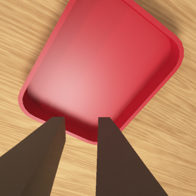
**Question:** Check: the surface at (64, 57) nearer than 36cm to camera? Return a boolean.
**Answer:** true

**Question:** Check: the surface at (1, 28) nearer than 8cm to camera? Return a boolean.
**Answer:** false

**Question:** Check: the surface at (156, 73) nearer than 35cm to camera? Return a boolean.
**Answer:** true

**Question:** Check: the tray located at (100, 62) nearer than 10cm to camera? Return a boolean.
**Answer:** false

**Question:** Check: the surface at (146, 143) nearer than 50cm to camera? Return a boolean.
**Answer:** true

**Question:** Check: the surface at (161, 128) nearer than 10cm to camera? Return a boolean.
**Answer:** false

